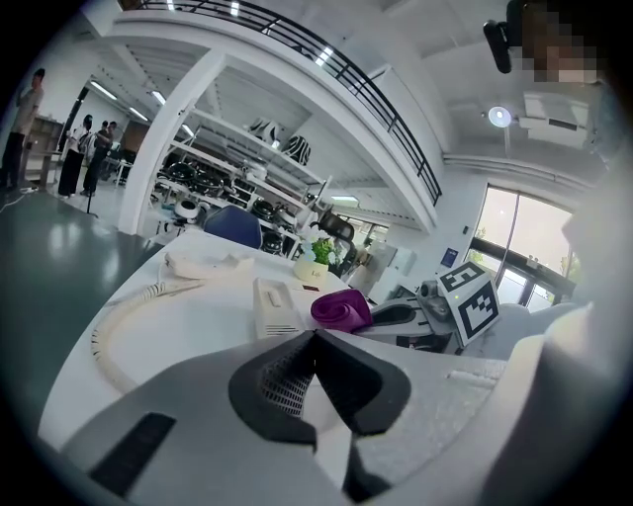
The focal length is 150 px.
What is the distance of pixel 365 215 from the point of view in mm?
4989

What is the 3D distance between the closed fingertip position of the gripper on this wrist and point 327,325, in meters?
0.099

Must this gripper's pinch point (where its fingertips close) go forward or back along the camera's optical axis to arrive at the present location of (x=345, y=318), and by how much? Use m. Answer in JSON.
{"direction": "forward", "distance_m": 0.073}

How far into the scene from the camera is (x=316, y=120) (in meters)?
1.702

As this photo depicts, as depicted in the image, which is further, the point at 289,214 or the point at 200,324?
the point at 289,214

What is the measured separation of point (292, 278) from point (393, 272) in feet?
12.571

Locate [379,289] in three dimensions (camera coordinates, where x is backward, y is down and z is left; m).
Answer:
(-3.795, 0.917, -1.727)

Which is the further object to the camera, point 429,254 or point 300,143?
point 429,254

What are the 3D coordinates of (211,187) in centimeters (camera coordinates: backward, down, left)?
(-139.7, -76.0, 115.9)

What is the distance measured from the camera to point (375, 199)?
12.994 feet

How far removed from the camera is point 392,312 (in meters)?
0.213

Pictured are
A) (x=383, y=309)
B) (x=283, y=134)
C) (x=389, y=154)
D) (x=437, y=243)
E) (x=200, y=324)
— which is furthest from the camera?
(x=437, y=243)

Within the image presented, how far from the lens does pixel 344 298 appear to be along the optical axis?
0.204 m

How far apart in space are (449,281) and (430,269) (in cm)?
404.0

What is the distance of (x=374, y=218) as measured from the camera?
4784 millimetres

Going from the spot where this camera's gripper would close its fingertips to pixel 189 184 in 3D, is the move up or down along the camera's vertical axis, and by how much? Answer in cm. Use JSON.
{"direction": "up", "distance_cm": 86.6}

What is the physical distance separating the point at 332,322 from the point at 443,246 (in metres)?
4.287

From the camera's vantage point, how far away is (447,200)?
3.173 metres

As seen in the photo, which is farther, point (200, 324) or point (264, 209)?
point (264, 209)

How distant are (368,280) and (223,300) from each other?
4287mm

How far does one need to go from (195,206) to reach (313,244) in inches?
75.20

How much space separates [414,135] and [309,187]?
9.154 feet

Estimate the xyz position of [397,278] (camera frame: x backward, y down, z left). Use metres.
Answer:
(-3.534, 0.594, -2.100)

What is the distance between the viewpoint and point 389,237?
429.9 cm

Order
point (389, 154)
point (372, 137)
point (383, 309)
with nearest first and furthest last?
point (383, 309) → point (372, 137) → point (389, 154)

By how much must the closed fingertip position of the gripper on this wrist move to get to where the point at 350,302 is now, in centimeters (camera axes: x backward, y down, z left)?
(-9.1, 1.4, -4.2)

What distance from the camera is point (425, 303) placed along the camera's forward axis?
17.8cm
